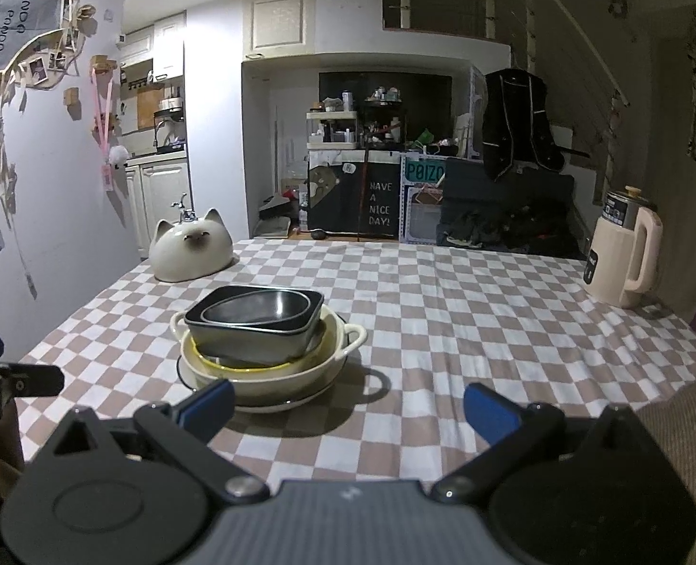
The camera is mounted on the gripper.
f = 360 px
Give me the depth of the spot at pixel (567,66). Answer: The depth is 154.4 cm.
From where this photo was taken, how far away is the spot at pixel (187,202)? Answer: I'd estimate 229.6 cm.
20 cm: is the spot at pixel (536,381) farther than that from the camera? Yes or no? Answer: yes
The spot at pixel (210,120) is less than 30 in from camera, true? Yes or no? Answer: no
